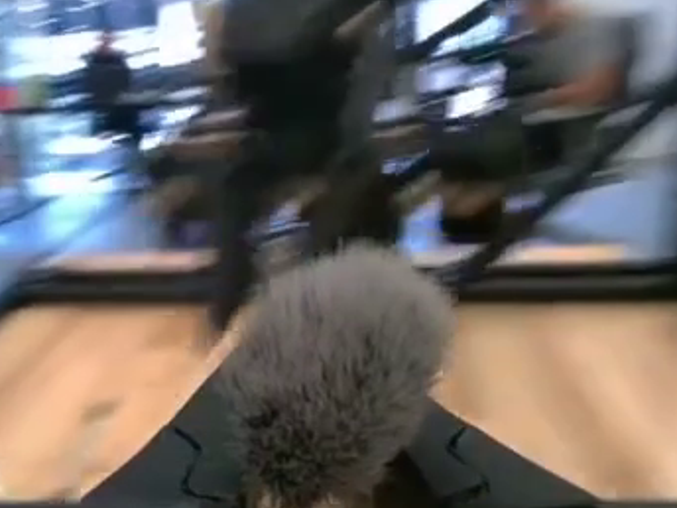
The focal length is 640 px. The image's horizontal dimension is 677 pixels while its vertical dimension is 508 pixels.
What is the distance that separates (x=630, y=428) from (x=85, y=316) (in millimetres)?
546

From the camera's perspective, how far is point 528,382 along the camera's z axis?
555 mm

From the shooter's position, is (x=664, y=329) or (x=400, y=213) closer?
(x=400, y=213)

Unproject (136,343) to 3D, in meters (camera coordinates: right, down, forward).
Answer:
(-0.208, 0.092, 0.635)

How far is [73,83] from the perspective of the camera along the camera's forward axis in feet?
11.891

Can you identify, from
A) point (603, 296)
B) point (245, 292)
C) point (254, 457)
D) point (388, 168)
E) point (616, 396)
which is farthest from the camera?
point (603, 296)

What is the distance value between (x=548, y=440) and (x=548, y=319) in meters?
0.213

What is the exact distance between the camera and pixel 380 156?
0.926 feet

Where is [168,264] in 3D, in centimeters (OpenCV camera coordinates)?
(-22.5, 1.4, 81.8)

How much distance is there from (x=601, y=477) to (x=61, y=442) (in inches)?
15.23

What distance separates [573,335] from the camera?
0.638 m

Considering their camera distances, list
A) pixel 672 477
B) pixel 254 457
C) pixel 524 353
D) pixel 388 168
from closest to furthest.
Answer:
1. pixel 254 457
2. pixel 388 168
3. pixel 672 477
4. pixel 524 353

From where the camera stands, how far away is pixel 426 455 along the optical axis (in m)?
0.071

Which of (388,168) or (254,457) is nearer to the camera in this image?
(254,457)

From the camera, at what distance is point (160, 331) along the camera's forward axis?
660 millimetres

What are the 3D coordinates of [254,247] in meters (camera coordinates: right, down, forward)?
(-0.036, -0.003, 0.265)

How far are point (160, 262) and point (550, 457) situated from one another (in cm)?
54.6

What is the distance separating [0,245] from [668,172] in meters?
3.850

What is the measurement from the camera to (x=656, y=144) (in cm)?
67.0

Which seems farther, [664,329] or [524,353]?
[664,329]

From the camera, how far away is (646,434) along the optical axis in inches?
19.22

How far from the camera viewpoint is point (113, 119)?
3693 millimetres

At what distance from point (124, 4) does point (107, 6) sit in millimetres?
105
